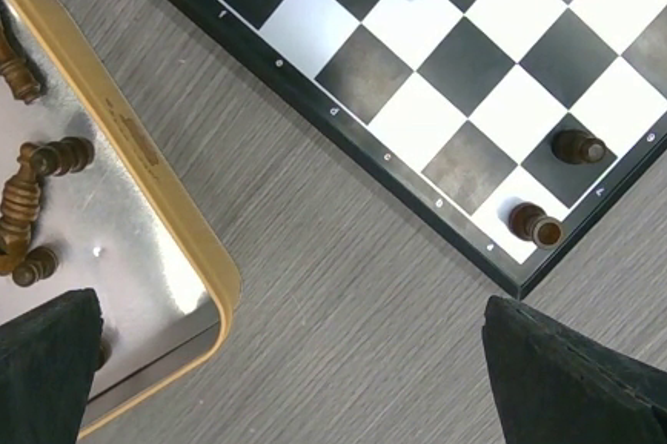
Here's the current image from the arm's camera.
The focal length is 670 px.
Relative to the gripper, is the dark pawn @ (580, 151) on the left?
no
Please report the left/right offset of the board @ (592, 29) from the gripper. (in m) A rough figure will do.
0.13 m right
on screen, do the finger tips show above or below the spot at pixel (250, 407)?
above
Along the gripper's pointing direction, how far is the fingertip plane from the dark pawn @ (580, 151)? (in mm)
118 mm
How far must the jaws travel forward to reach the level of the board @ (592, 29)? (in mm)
166 mm
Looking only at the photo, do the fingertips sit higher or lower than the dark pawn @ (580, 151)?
lower
